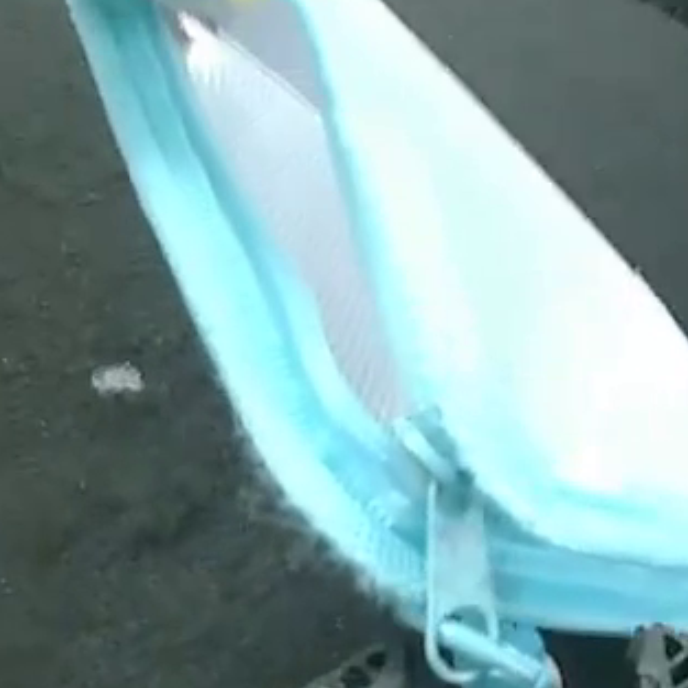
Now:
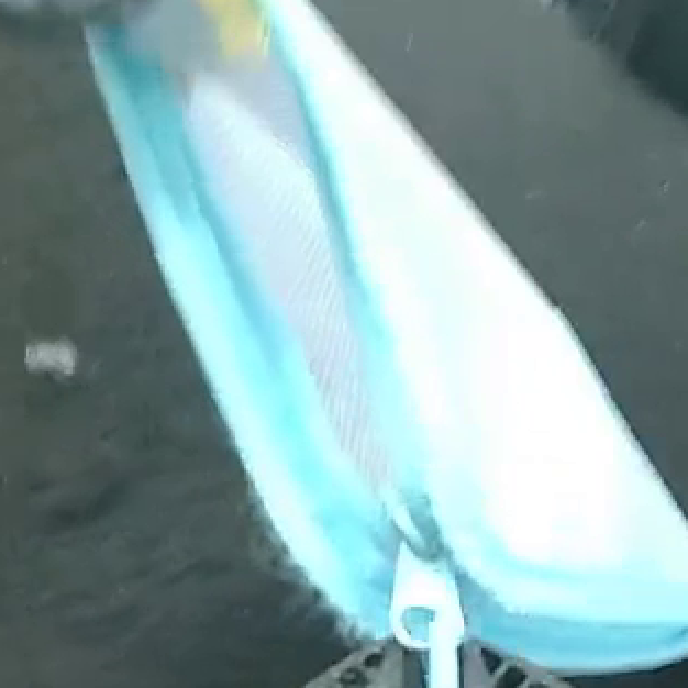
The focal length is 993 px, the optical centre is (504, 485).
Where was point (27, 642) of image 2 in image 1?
[117, 675]
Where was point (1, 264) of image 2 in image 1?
[64, 295]
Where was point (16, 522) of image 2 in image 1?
[97, 551]
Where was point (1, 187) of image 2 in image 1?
[59, 220]
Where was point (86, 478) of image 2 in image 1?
[166, 499]
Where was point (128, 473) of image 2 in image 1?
[208, 490]
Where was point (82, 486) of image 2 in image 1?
[162, 508]
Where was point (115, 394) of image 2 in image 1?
[188, 411]
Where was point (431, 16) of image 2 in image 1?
out of view
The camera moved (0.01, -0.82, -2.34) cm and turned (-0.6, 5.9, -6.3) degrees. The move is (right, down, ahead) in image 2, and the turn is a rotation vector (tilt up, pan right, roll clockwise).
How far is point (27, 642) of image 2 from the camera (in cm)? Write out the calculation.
Match in image 1: (117, 675)
Lens distortion: small
Corrected for the turn = (117, 675) rotated by (0.6, -5.9, 6.3) degrees = (-24, 622)
Disparity in x = -24 - 27 = -51 px
Pixels from centre = -24 - 504 = -528 px
Depth = (focal length * move right - pixels from centre * move ahead) / disparity = (993 * 0.01 - (-528) * (-2.34)) / (-51) = (9.93 - 1235.52) / (-51) = -1225.59 / (-51) = 24.0 cm
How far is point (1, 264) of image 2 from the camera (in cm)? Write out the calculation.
Match in image 1: (64, 295)
Lens distortion: small
Corrected for the turn = (64, 295) rotated by (0.6, -5.9, 6.3) degrees = (-40, 218)
Disparity in y = 218 - 264 = -46 px
Pixels from centre = 218 - 485 = -267 px
Depth = (focal length * move down - pixels from centre * move ahead) / disparity = (993 * (-0.82) - (-267) * (-2.34)) / (-46) = (-814.26 - 624.78) / (-46) = -1439.04 / (-46) = 31.3 cm
